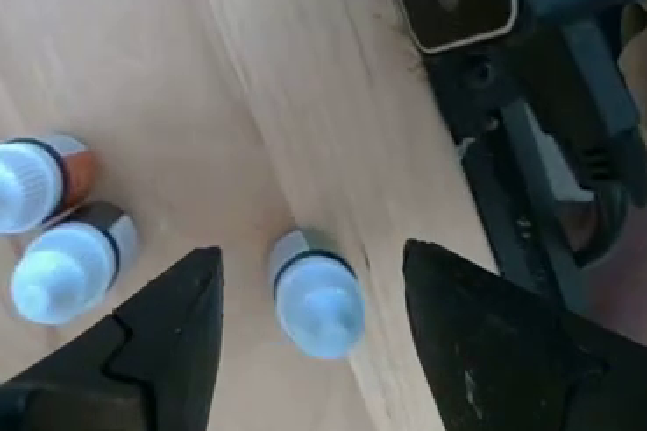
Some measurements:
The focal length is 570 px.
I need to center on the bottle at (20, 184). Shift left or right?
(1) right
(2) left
2
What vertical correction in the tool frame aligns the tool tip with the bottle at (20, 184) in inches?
0.6in up.
